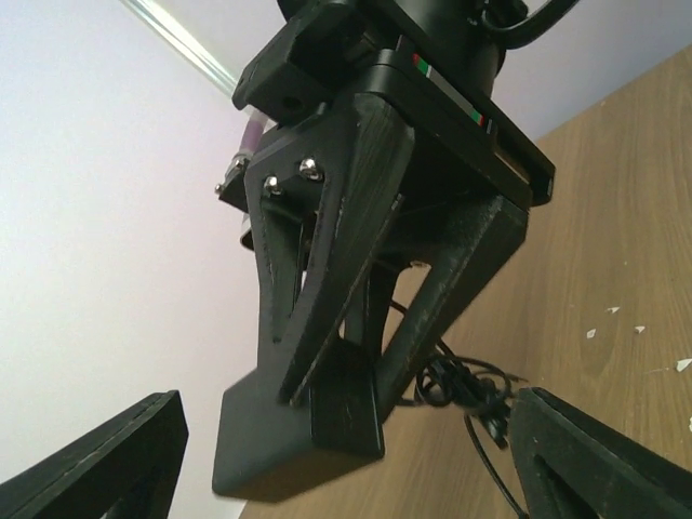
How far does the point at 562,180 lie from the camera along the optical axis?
17.75 inches

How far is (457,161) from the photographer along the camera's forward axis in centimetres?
11.7

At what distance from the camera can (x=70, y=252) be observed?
538mm

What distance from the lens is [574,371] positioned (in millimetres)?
283

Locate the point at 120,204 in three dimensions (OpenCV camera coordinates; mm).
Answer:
(-315, -83, 593)

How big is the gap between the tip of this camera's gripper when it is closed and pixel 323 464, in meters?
0.02

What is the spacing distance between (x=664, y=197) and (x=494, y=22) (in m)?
0.27

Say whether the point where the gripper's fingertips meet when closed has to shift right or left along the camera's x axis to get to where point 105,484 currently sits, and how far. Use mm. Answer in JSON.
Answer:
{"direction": "left", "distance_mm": 37}

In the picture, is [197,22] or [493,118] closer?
[493,118]

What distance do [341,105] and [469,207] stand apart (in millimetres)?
51

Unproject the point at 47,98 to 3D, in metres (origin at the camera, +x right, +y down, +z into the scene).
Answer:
(-0.412, -0.229, 0.581)

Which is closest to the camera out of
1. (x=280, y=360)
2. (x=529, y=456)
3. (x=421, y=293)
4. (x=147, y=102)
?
(x=529, y=456)

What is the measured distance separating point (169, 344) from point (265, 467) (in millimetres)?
509

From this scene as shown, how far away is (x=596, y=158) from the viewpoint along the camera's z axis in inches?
16.83

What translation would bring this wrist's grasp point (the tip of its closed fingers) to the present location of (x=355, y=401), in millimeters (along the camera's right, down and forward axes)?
(2, 4, 22)

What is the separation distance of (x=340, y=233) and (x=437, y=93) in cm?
4.6

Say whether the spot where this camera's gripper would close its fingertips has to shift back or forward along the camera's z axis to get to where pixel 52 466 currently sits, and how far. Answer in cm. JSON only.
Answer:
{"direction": "back", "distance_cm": 3.3}

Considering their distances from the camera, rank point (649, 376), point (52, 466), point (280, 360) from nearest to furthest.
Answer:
point (52, 466) < point (280, 360) < point (649, 376)

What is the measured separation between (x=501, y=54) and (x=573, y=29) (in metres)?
0.47

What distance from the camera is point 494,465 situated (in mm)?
284

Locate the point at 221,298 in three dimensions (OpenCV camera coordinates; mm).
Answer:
(-184, 52, 633)

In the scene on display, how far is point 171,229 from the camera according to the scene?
24.55 inches

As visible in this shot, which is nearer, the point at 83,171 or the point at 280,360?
the point at 280,360

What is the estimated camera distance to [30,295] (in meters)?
0.50

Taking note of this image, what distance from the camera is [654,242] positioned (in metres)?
0.30

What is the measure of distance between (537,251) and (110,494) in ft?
1.34

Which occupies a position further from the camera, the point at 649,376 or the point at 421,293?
the point at 649,376
